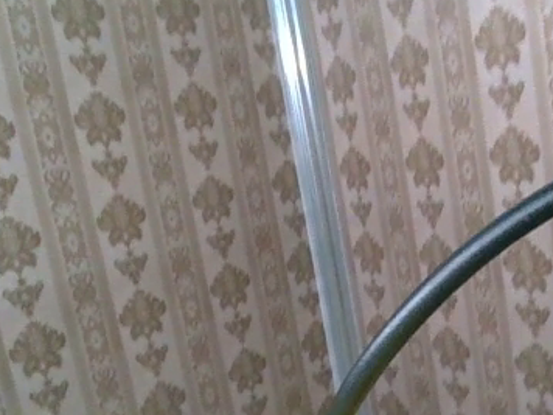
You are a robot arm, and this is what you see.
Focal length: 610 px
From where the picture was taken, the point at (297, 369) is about 985 millimetres away.
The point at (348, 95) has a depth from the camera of 909 millimetres.
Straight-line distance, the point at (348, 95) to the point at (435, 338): 380 millimetres.
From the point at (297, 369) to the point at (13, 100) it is 576 millimetres.
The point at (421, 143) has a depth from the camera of 814 millimetres.
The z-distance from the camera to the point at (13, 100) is 756 millimetres.
